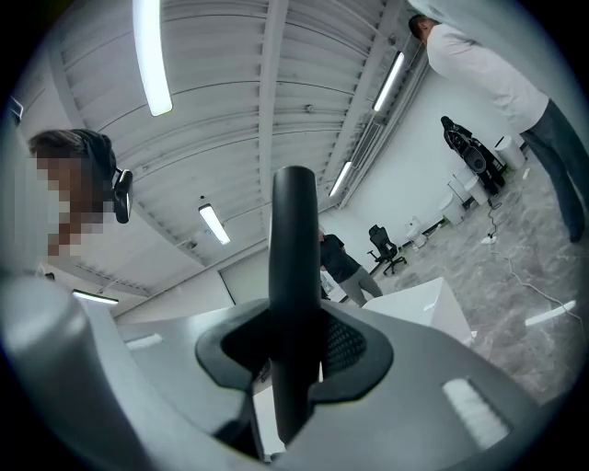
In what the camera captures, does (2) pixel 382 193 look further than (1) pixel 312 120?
Yes

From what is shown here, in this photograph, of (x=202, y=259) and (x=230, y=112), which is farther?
(x=202, y=259)

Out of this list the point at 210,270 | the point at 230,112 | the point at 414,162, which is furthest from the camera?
the point at 210,270

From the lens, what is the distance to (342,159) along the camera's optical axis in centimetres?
326.4

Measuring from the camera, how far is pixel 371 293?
5.523ft

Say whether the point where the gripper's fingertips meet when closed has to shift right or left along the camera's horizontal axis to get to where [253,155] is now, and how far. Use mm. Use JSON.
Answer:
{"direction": "left", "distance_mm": 667}

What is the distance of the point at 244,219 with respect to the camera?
2.946m

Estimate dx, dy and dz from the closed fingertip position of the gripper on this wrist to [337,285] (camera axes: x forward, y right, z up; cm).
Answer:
(360.1, 109.8, -147.0)

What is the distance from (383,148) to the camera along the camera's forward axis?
3.007 metres

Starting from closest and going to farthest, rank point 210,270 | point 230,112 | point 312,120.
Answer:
point 230,112 → point 312,120 → point 210,270

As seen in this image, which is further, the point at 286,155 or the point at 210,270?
the point at 210,270

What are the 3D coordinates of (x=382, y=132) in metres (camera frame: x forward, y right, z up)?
(2.606, 2.022, 2.435)

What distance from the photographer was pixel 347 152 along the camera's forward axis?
10.147 feet

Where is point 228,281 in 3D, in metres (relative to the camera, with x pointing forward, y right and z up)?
(3.387, -1.902, -1.325)

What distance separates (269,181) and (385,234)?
9.068ft

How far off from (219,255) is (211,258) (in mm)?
240

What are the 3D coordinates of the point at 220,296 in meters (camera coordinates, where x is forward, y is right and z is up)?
(3.063, -2.008, -1.651)

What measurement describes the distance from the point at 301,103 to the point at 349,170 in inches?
105.34

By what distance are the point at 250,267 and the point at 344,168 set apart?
139.67 inches

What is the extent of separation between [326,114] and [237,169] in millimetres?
1725

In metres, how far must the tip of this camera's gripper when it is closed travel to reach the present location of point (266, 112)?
1.897

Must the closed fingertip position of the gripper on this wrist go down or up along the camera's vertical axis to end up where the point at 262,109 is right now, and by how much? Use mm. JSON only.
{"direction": "up", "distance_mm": 1490}

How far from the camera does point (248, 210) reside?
2804mm

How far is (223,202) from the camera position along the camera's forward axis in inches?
87.20

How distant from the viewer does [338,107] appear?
185.1 centimetres

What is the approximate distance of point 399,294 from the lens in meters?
0.892

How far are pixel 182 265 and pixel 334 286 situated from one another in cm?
404.1
